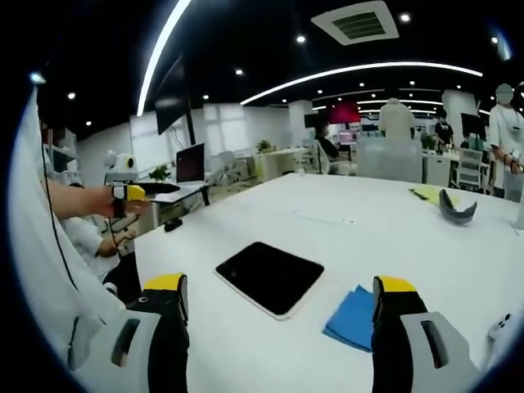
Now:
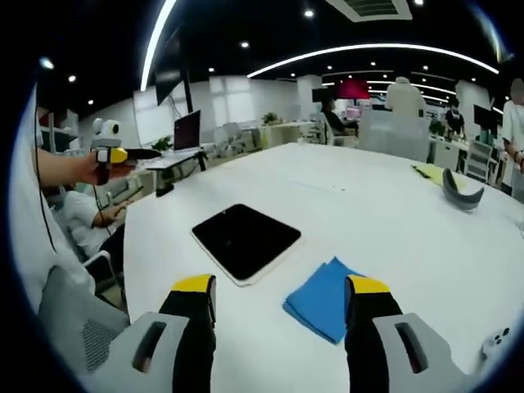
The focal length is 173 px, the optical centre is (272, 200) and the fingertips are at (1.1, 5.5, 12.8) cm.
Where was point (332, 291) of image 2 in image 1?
[362, 312]
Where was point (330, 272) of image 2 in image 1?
[357, 298]
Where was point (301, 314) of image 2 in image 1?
[341, 335]
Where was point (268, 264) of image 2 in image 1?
[301, 298]
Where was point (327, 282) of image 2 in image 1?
[356, 306]
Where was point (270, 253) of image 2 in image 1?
[301, 288]
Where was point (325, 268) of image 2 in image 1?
[352, 295]
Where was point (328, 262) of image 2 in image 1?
[354, 290]
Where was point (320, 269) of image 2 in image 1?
[348, 297]
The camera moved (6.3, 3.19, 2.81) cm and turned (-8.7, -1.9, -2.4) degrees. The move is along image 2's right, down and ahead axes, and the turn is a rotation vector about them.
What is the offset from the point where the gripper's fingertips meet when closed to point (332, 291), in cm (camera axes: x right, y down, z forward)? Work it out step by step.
Match in image 1: (362, 312)
Lens distortion: too large to triangulate
Depth by eye ≈ 19.8 cm
Right of the camera ≈ 7.9 cm
Down from the camera ≈ 12.0 cm
Offset = (right, down, depth) - fingertips = (7.9, 12.0, 19.8) - (1.1, 5.5, 12.8) = (6.8, 6.5, 7.0) cm
Would closing now pinch that exact spot? no
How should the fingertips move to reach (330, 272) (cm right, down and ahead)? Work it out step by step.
Match in image 1: (357, 298)
Lens distortion: too large to triangulate
Depth by eye ≈ 22.6 cm
Right of the camera ≈ 8.4 cm
Down from the camera ≈ 10.4 cm
Offset = (right, down, depth) - fingertips = (8.4, 10.4, 22.6) - (1.1, 5.5, 12.8) = (7.3, 4.9, 9.8) cm
Would closing now pinch that exact spot? no
